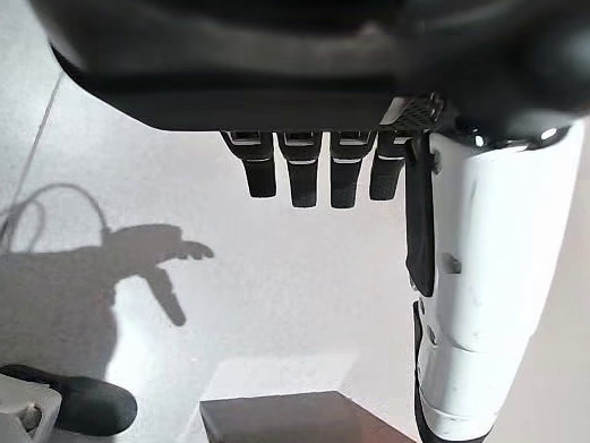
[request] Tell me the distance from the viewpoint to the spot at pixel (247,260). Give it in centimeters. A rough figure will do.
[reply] It's 65 cm away.
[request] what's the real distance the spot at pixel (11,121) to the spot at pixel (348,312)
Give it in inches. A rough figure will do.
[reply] It comes to 24 in.
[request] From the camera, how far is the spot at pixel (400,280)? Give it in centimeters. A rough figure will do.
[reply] Around 79 cm.
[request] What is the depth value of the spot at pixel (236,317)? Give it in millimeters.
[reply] Close to 624 mm.
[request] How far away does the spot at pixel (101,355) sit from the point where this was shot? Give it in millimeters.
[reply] Somewhere near 533 mm.
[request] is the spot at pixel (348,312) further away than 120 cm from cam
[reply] no
